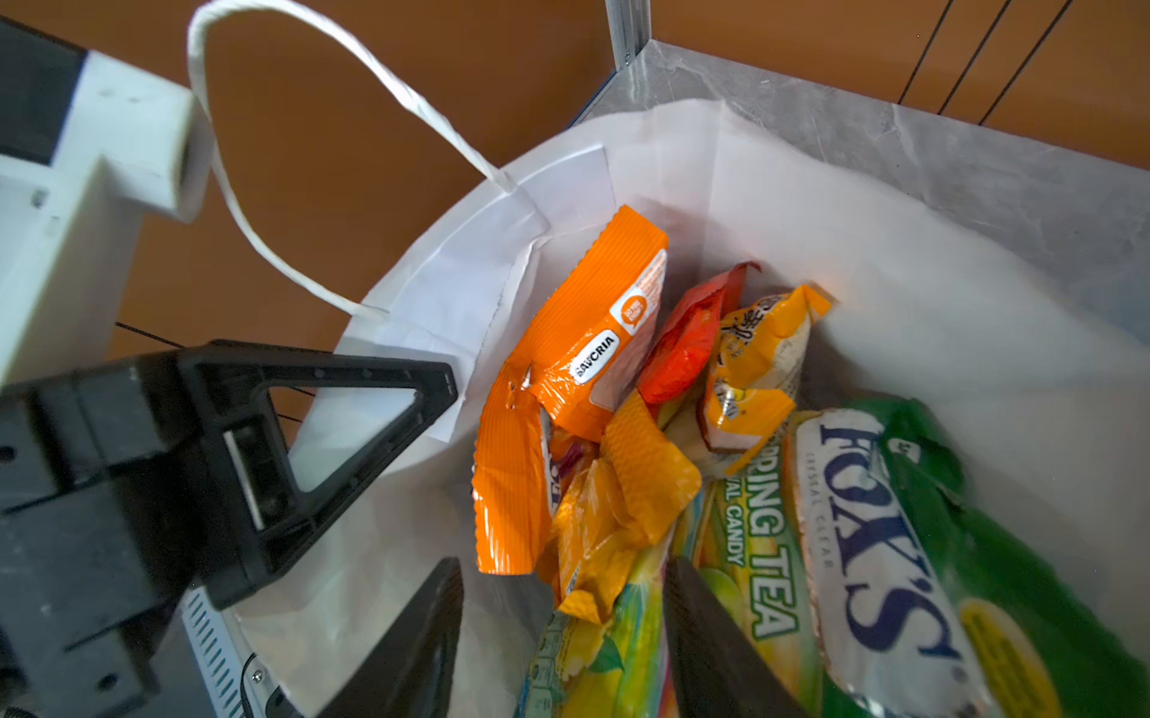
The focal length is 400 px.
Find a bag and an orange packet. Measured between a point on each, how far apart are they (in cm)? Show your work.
Bag: pixel (948, 327), depth ~ 11.1 cm
Orange packet: pixel (569, 370), depth ~ 14.7 cm
Gap across the image ~ 10.5 cm
Depth gap = 14.7 - 11.1 = 3.6 cm
Total distance = sqrt(gap across the image**2 + depth gap**2) = sqrt(10.5**2 + 3.6**2) = 11.1 cm
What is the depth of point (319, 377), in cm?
12.7
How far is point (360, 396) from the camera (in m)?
0.144
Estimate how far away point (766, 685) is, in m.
0.060
